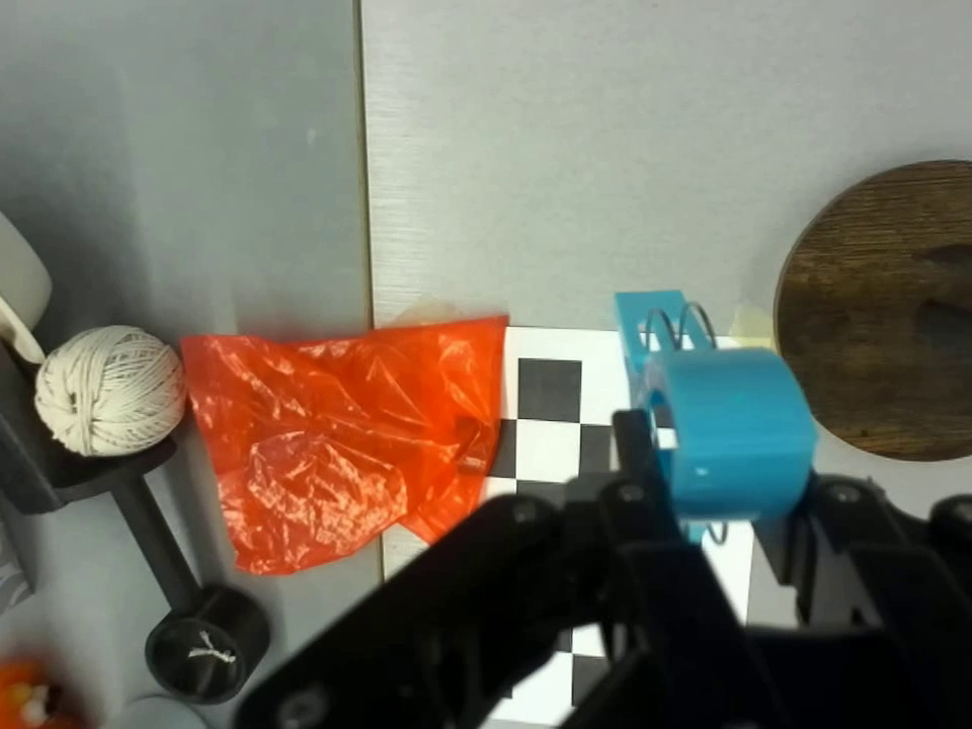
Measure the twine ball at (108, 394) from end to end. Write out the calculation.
Actual size ~ 7.6 cm
Edges: (104, 327), (112, 456)
Size in the image = sqrt((112 - 104)**2 + (456 - 327)**2) = 129 px
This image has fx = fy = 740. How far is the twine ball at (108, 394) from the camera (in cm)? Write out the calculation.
Depth = focal length * actual size / size in the image = 740 * 7.6 / 129 = 43.6 cm
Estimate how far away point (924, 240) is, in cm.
40.4
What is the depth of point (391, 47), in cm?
43.4
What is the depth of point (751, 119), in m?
0.418
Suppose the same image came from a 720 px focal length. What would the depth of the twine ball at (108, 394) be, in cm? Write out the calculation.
Depth = focal length * actual size / size in the image = 720 * 7.6 / 129 = 42.4 cm
